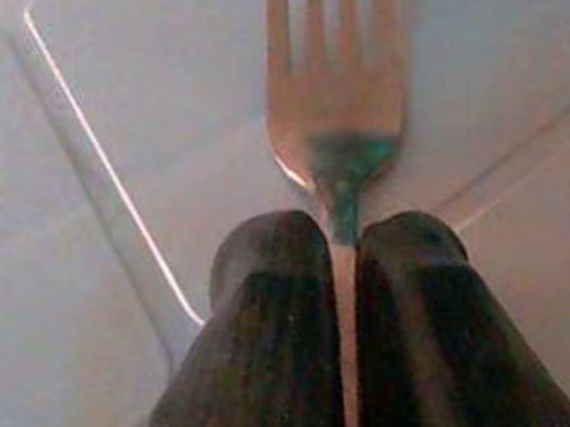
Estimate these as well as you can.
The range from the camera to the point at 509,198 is 0.12m.
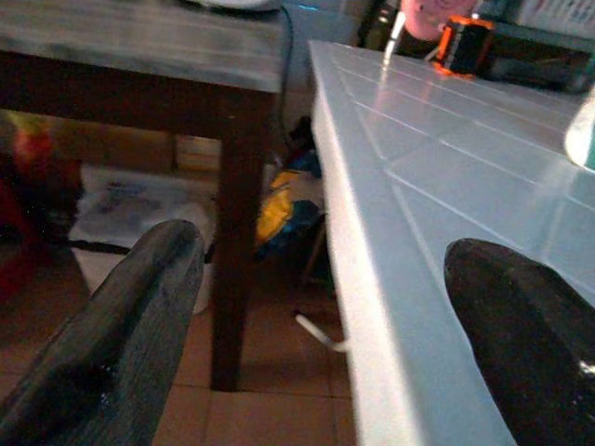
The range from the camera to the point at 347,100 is 0.40m.
